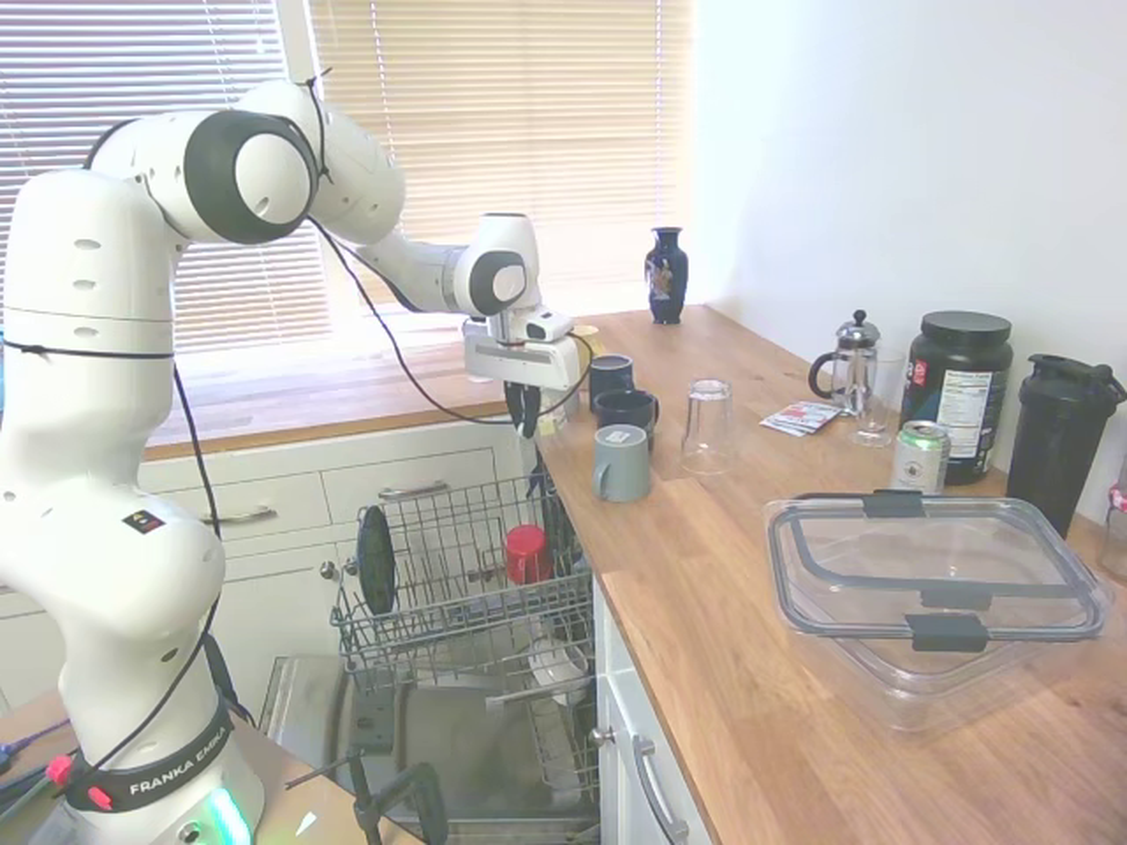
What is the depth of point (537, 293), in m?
1.018
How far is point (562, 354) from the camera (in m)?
1.000
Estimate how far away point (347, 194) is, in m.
0.687
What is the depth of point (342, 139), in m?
0.663
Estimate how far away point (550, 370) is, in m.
1.026
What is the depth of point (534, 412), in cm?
110.1
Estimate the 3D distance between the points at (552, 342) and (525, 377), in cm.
8.5
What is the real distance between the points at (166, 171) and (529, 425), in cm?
64.8
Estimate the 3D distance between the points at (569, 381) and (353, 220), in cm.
40.6
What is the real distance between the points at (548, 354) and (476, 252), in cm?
19.1
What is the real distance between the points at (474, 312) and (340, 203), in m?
0.263
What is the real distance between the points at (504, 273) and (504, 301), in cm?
3.7
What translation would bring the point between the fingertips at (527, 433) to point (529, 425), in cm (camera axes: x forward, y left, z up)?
-2.4, -0.4, 1.4
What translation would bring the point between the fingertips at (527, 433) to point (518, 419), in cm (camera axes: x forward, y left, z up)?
-1.6, 1.3, 2.3
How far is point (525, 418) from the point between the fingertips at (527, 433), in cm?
3.7
